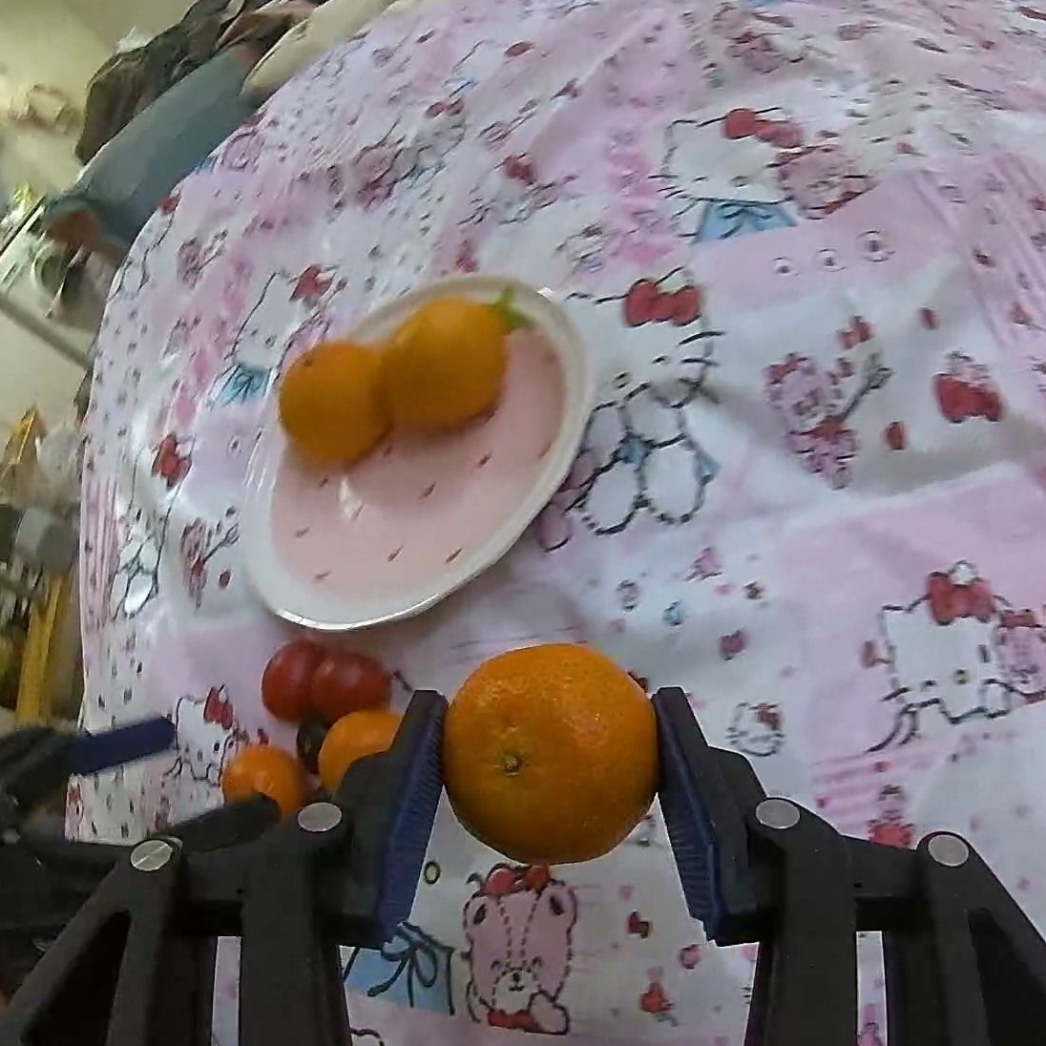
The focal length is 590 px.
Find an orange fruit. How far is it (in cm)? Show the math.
Position in the image: (548, 729)
Endpoints: (443, 753), (657, 753)
Span in the image = 657 − 443 = 214 px
Real span ≈ 4.0 cm
Depth = focal length × real span ÷ span in the image = 590 × 4.0 ÷ 214 = 11.0 cm
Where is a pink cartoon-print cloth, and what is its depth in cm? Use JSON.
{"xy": [955, 462], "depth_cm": 17.2}
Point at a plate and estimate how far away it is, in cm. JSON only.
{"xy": [367, 544], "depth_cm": 27.3}
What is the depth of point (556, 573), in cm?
21.7
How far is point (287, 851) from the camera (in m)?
0.071
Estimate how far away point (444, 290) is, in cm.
29.5
